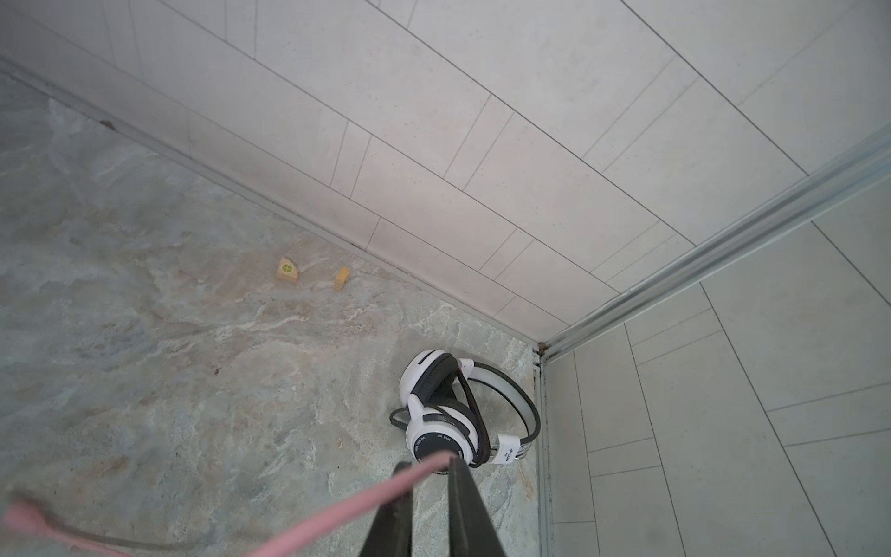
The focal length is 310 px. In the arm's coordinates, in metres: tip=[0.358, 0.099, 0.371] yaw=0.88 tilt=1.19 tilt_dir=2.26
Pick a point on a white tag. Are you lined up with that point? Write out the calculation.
White tag: at (508, 442)
Spot straight below the gripper: (287, 546)
Error right in the image ≈ 0.247 m
Error up in the image ≈ 0.107 m
Image right, in the arm's axes = (cos(yaw), sin(yaw)) = (cos(0.88), sin(0.88)) = (0.637, 0.771)
Image up, in the arm's axes = (-sin(yaw), cos(yaw)) = (-0.771, 0.637)
Move = error right × image right + error up × image up = 0.247 × (0.637, 0.771) + 0.107 × (-0.771, 0.637) = (0.075, 0.259) m
New position = tip + move = (0.358, 0.099) + (0.075, 0.259) = (0.433, 0.358) m
Length of the move = √(0.075² + 0.259²) = 0.270 m
Lined up (within 0.02 m)? 0.270 ≥ 0.02, so no
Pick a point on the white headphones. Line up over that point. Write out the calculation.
White headphones: at (443, 424)
Spot straight below the gripper: (287, 546)
Error right in the image ≈ 0.150 m
Error up in the image ≈ 0.117 m
Image right, in the arm's axes = (cos(yaw), sin(yaw)) = (cos(0.88), sin(0.88)) = (0.637, 0.771)
Image up, in the arm's axes = (-sin(yaw), cos(yaw)) = (-0.771, 0.637)
Move = error right × image right + error up × image up = 0.150 × (0.637, 0.771) + 0.117 × (-0.771, 0.637) = (0.005, 0.190) m
New position = tip + move = (0.358, 0.099) + (0.005, 0.190) = (0.363, 0.289) m
Length of the move = √(0.005² + 0.190²) = 0.190 m
Lined up before the move (within 0.02 m)? 0.190 ≥ 0.02, so no
